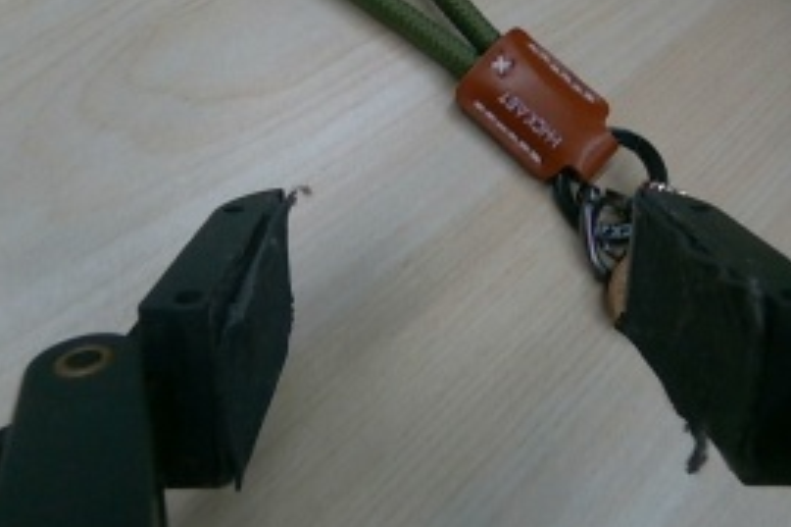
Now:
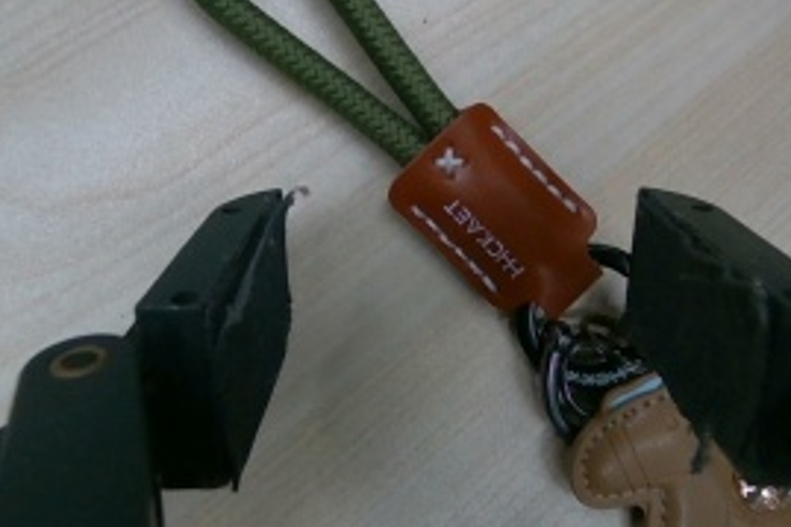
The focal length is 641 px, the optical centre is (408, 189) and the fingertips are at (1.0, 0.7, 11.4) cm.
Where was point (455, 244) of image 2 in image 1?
[508, 128]
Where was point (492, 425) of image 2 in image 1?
[540, 278]
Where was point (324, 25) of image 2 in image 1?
out of view
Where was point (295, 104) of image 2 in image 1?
[381, 37]
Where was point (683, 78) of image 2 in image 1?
[653, 33]
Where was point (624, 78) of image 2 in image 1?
[612, 31]
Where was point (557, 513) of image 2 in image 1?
[602, 347]
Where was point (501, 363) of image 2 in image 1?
[546, 227]
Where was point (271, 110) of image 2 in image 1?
[363, 41]
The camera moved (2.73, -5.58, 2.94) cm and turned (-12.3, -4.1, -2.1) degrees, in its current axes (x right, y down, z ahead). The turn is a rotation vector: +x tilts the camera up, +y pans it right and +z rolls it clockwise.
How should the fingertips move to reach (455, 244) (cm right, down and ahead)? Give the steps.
Same point in image 1: (508, 128)
Lens distortion: small
Without the rotation = (508, 128) rotated by (12.3, 4.1, 2.1) degrees = (566, -13)
Parallax in y = -13 − 244 = -257 px
Pixels from centre = -13 − 189 = -202 px
Depth = (focal length × move down − pixels from centre × move ahead) / parallax = (641 × (-5.58) − (-202) × 2.94) / (-257) = (-3576.78 − (-593.88)) / (-257) = -2982.9 / (-257) = 11.6 cm
Right of the camera = (x − centre x) × depth / focal length = (455 − 408) × 11.6 / 641 = 0.9 cm
Down from the camera = (y − centre y) × depth / focal length = (244 − 189) × 11.6 / 641 = 1.0 cm
Offset = (right, down, depth) − fingertips = (0.9, 1.0, 11.6) − (1.0, 0.7, 11.4) = (-0.1, 0.3, 0.2) cm
Is that point where the fingertips would close? yes
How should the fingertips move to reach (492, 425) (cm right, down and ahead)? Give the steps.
Same point in image 1: (540, 278)
Lens distortion: small
Without the rotation = (540, 278) rotated by (12.3, 4.1, 2.1) degrees = (587, 146)
Parallax in y = 146 − 425 = -279 px
Pixels from centre = 146 − 189 = -43 px
Depth = (focal length × move down − pixels from centre × move ahead) / parallax = (641 × (-5.58) − (-43) × 2.94) / (-279) = (-3576.78 − (-126.42)) / (-279) = -3450.36 / (-279) = 12.4 cm
Right of the camera = (x − centre x) × depth / focal length = (492 − 408) × 12.4 / 641 = 1.6 cm
Down from the camera = (y − centre y) × depth / focal length = (425 − 189) × 12.4 / 641 = 4.6 cm
Offset = (right, down, depth) − fingertips = (1.6, 4.6, 12.4) − (1.0, 0.7, 11.4) = (0.6, 3.9, 1.0) cm
Is that point where the fingertips would close? no
